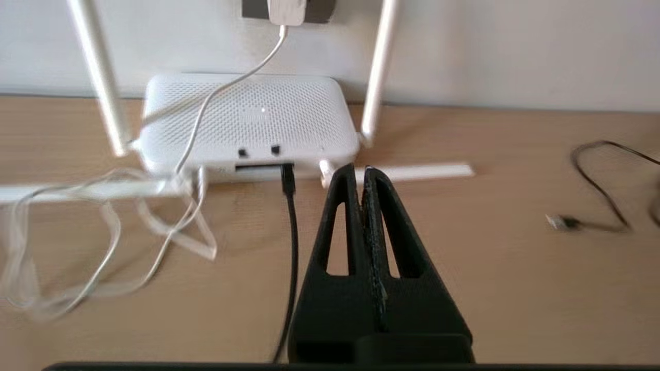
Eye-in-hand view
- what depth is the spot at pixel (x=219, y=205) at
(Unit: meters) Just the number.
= 0.314
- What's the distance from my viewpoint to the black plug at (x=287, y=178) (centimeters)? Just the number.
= 30.6
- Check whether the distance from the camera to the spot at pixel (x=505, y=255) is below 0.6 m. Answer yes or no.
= yes
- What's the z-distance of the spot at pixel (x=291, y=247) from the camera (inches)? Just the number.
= 11.7
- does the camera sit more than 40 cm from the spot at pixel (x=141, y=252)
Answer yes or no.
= no
